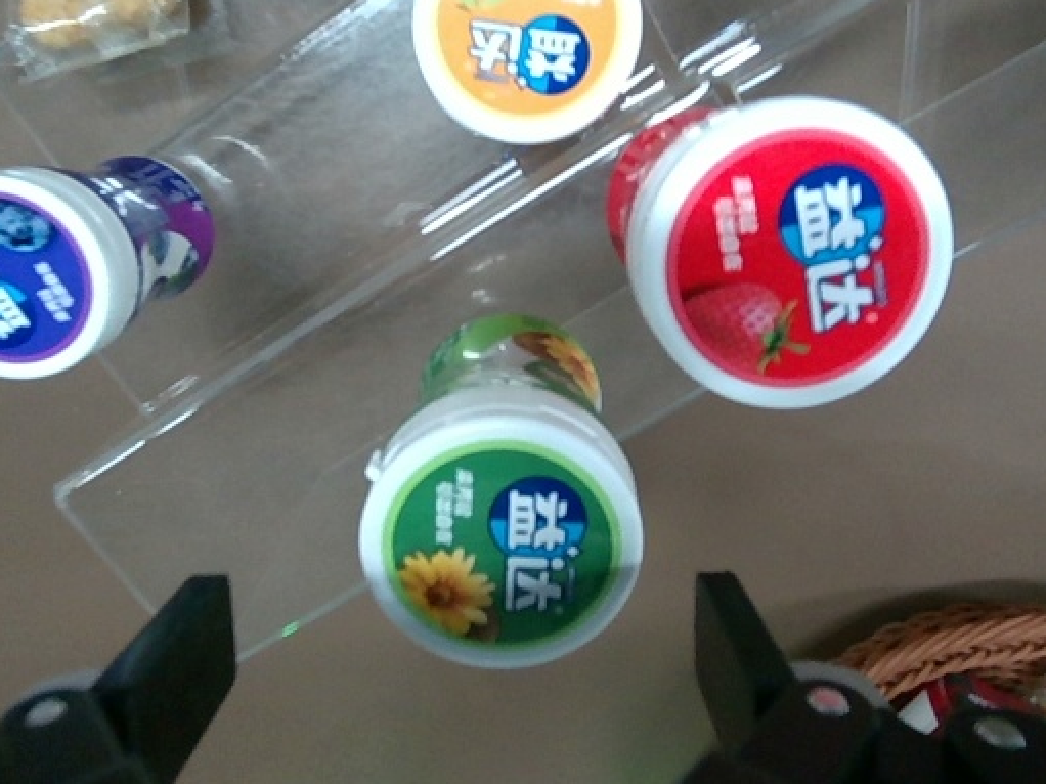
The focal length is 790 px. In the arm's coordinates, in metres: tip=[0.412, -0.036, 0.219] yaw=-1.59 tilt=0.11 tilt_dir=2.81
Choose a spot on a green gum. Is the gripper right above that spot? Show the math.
Green gum: at (502, 525)
Where the gripper would land: (471, 581)
Gap right in the image ≈ 0.007 m
Gap up in the image ≈ 0.014 m
Image right, in the arm's axes = (cos(yaw), sin(yaw)) = (cos(-1.59), sin(-1.59)) = (-0.019, -1.000)
Image up, in the arm's axes = (-sin(yaw), cos(yaw)) = (1.000, -0.019)
Move = gap right × image right + gap up × image up = 0.007 × (-0.019, -1.000) + 0.014 × (1.000, -0.019) = (0.014, -0.007) m
Goal = tip + move = (0.412, -0.036) + (0.014, -0.007) = (0.426, -0.043) m
Length of the move = √(0.014² + (-0.007)²) = 0.016 m
Lined up (within 0.02 m)? 0.016 < 0.02, so yes
